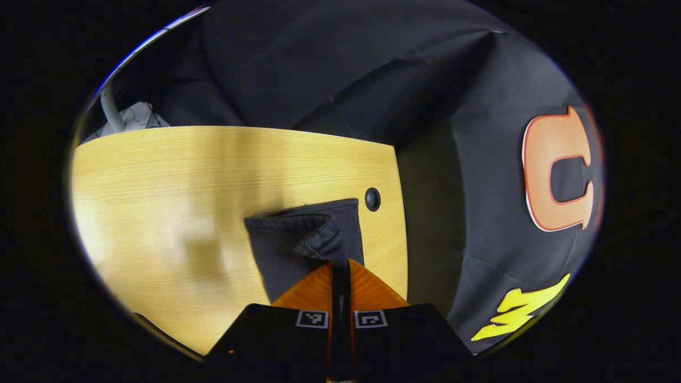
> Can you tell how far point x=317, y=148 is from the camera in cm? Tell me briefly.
Close to 29.7 cm.
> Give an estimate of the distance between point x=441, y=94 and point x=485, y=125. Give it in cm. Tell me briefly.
About 13.5 cm.
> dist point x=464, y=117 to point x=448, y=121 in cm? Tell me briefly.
Just about 4.3 cm.
